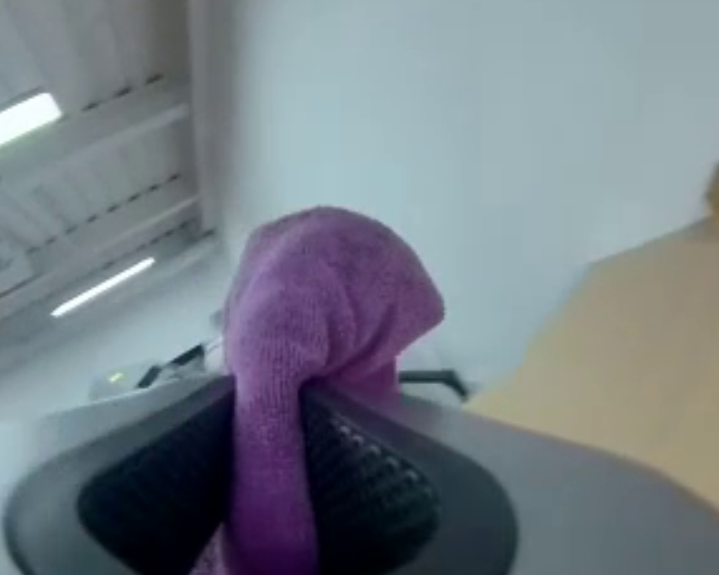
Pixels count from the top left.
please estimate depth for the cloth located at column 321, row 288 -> 10.7 centimeters.
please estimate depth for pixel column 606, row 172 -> 67.0 centimeters.
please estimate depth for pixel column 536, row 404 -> 55.2 centimeters.
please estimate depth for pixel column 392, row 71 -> 90.4 centimeters.
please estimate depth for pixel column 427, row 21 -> 73.0 centimeters.
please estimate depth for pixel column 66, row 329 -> 330.3 centimeters.
